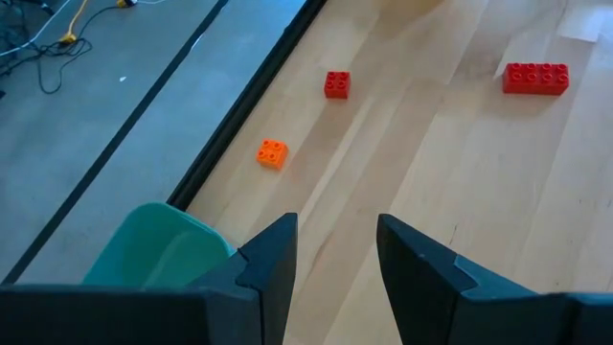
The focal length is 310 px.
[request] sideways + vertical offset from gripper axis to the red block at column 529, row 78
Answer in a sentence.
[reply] The alignment correction needed for the red block at column 529, row 78 in the gripper's frame is 259 mm to the right and 39 mm up.
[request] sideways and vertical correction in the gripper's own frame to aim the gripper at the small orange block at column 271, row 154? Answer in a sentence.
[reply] It's 61 mm to the left and 59 mm down in the gripper's frame.
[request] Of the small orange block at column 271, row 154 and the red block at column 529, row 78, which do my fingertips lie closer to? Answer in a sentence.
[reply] The small orange block, it's closer.
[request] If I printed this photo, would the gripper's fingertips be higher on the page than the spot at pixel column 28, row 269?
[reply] Yes.
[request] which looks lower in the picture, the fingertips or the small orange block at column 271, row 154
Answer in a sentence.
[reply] The fingertips are lower in the picture.
